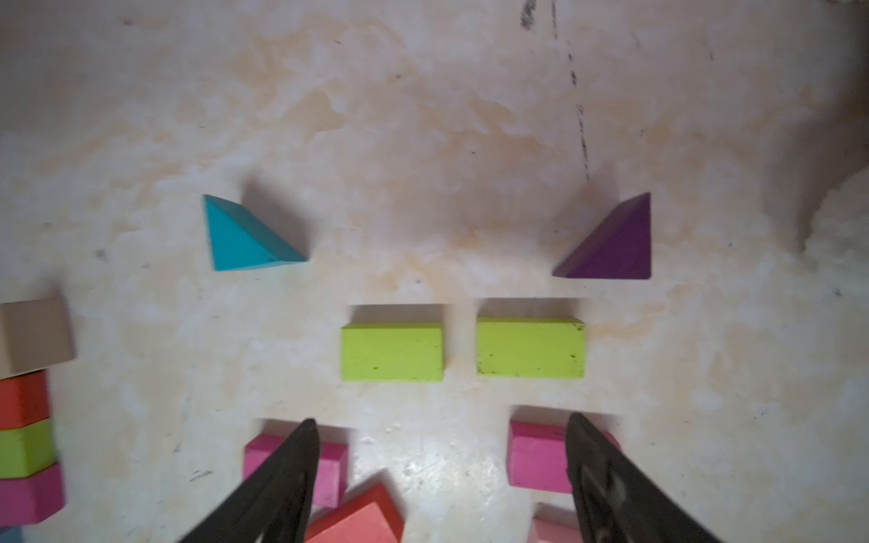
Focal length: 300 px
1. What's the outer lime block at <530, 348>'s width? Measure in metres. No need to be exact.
about 0.03 m
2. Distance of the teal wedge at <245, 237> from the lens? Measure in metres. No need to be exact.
about 0.17 m
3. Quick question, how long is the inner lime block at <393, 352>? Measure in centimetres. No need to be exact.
about 6 cm
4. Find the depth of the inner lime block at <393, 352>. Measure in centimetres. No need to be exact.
about 18 cm
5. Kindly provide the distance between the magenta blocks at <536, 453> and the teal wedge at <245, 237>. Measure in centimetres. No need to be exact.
about 20 cm
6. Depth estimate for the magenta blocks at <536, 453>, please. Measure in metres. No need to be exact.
about 0.17 m
